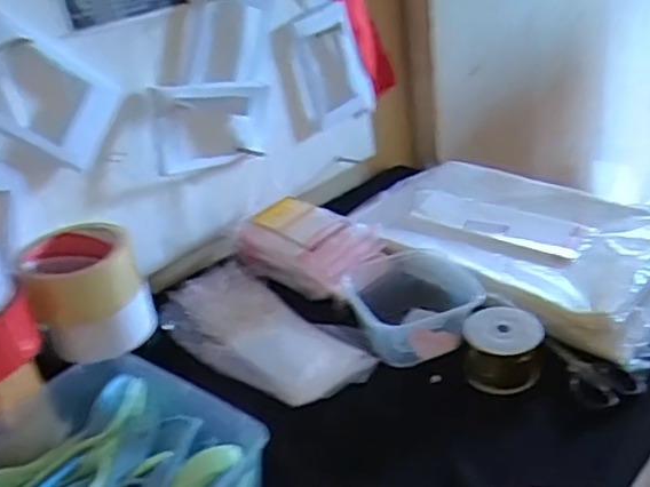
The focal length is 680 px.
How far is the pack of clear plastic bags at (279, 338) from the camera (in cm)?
69.1
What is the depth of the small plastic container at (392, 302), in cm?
68.5
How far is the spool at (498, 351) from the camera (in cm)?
63.0
